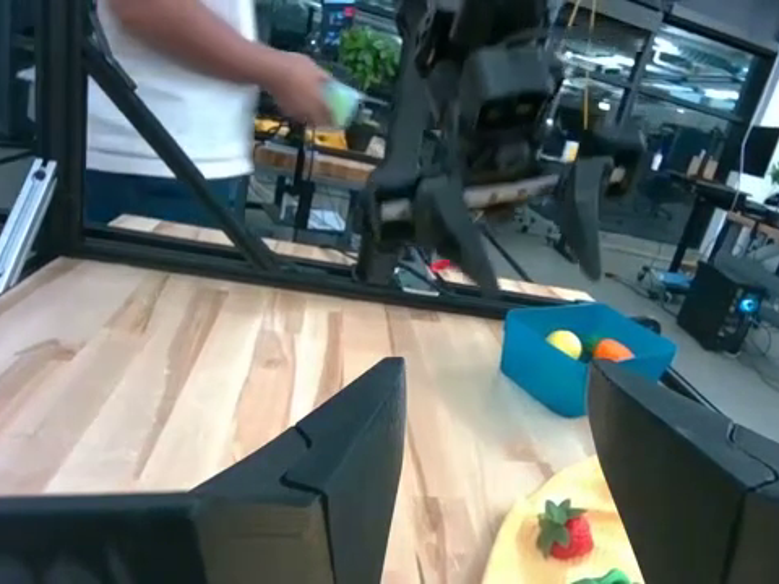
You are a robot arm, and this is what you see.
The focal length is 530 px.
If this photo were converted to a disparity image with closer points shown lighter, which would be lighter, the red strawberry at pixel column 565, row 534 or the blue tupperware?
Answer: The red strawberry
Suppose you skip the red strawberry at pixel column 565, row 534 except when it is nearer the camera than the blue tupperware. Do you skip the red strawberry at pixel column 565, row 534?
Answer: No
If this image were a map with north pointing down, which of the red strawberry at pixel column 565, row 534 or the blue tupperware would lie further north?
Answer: The red strawberry
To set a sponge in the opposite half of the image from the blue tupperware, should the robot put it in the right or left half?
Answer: Left
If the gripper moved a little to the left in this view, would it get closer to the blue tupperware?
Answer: No
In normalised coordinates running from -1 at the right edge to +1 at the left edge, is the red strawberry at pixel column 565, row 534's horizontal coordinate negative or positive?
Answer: Negative
